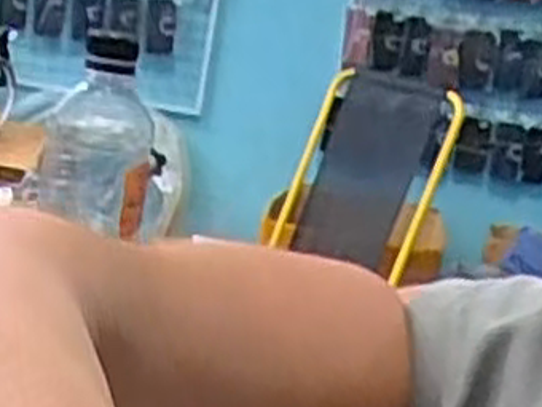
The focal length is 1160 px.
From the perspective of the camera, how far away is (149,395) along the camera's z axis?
8.71 inches

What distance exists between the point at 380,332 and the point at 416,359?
0.01 meters

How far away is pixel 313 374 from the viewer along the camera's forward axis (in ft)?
1.00

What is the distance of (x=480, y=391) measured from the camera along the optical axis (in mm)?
324

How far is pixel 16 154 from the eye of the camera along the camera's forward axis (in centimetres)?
151.8

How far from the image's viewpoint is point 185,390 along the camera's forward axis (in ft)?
0.80

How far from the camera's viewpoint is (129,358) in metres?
0.21

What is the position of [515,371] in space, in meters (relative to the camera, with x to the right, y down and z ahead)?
(0.066, 0.045, 0.315)

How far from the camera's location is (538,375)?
312mm

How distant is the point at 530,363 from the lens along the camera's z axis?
0.32m

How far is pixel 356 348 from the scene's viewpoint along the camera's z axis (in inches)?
13.05

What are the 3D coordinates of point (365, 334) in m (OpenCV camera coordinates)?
(0.028, 0.039, 0.346)

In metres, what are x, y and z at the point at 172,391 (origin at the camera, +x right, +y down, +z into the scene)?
(-0.020, 0.038, 0.236)
